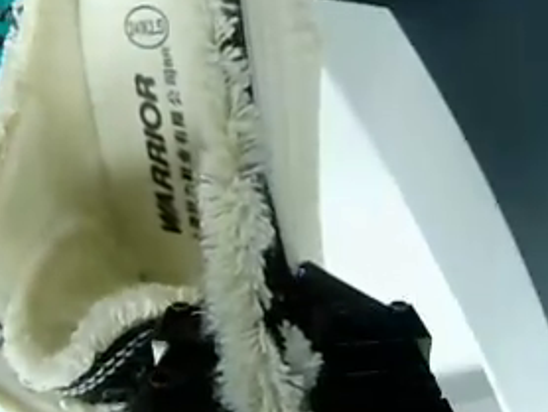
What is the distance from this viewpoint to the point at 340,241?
380mm

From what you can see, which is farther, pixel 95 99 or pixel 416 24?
pixel 416 24

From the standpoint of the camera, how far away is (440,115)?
27.0 centimetres

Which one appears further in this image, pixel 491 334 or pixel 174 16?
pixel 491 334

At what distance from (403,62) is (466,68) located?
5.5 cm

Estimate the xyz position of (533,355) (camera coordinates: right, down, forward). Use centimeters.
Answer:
(17.8, 11.7, 24.2)

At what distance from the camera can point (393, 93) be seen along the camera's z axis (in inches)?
8.80

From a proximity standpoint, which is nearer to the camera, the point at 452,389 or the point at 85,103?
the point at 85,103

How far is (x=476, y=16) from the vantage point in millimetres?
252

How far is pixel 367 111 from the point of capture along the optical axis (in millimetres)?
193

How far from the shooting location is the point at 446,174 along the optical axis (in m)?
0.23

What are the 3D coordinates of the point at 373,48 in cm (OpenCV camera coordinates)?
(6.1, -9.4, 23.4)

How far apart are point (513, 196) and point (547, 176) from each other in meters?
0.03

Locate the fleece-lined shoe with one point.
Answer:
(140, 148)

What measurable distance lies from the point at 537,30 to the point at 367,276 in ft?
0.84

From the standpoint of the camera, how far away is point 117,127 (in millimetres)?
110

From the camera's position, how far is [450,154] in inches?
9.92

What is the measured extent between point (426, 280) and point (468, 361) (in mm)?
101
